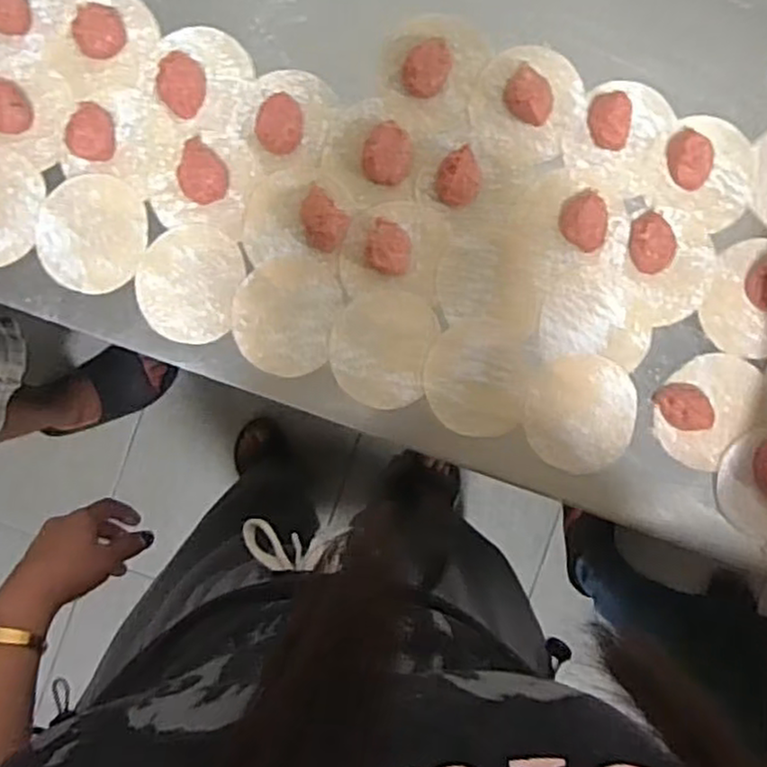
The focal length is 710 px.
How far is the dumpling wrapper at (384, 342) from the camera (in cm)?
52.1
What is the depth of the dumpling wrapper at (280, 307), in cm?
52.2
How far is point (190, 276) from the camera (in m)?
0.52
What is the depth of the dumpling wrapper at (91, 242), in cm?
52.5
